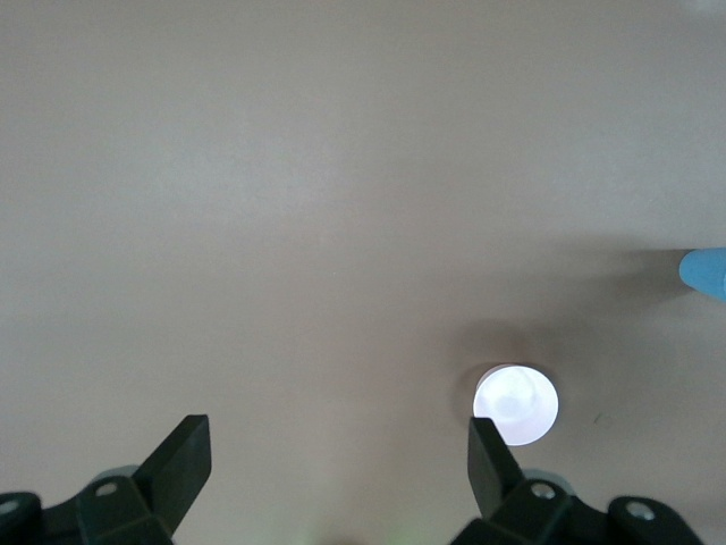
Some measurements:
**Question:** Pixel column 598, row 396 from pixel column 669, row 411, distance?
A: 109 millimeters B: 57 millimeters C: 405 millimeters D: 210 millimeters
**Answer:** A

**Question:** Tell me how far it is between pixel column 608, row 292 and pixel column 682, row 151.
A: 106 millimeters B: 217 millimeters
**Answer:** B

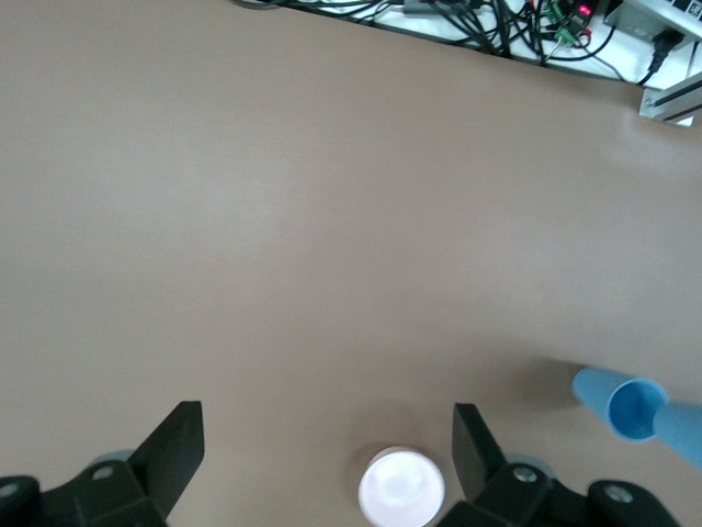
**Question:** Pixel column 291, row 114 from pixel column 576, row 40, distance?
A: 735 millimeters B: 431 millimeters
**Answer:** B

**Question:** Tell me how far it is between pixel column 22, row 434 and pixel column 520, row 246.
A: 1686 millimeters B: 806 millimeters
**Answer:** B

